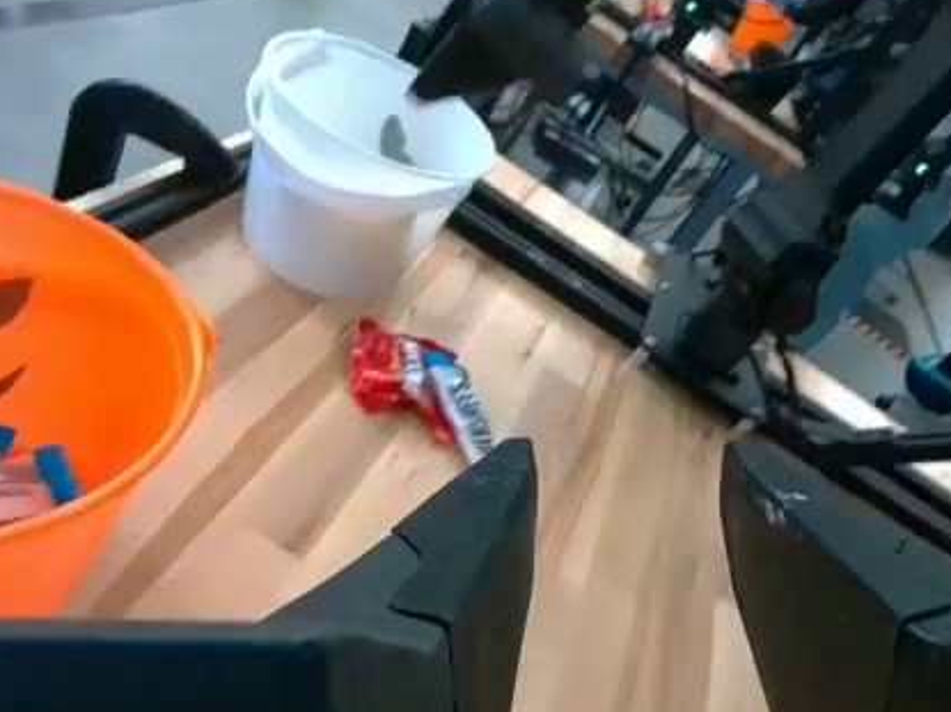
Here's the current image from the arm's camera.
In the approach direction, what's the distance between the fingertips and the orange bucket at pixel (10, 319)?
I'd say 168 mm.
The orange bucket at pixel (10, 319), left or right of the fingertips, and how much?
Should be 222 mm to the left.
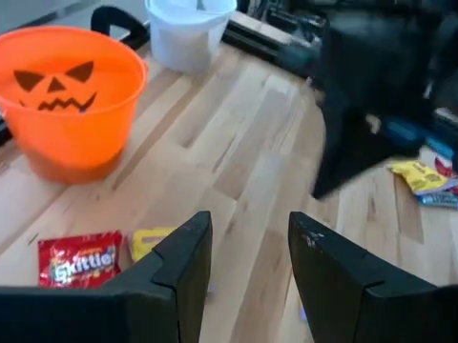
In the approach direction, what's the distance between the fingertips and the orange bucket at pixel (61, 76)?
I'd say 285 mm.
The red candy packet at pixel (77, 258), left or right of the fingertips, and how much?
Should be 149 mm to the left.
